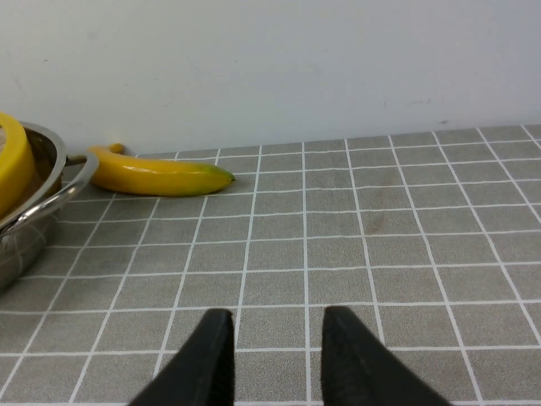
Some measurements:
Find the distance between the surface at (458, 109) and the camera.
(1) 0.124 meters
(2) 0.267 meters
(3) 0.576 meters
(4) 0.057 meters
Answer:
3
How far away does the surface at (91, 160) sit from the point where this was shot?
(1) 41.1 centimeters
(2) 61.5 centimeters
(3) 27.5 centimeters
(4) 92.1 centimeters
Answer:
1
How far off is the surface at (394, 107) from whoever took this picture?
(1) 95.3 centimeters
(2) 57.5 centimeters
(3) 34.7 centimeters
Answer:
2
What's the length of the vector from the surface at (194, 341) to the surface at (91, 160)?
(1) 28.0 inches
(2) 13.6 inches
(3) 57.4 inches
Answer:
2
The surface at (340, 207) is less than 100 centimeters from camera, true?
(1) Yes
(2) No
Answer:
1
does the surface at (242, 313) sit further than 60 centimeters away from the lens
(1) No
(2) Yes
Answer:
1
